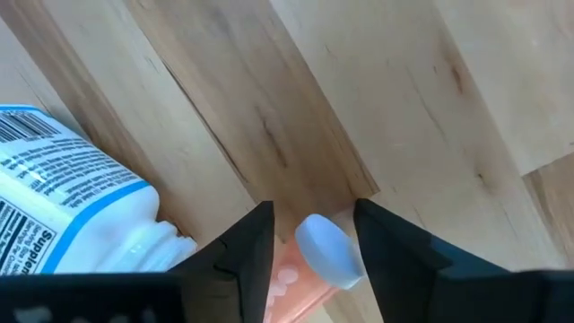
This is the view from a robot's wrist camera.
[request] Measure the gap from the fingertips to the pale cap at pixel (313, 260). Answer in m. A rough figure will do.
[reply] 0.02 m in a straight line.
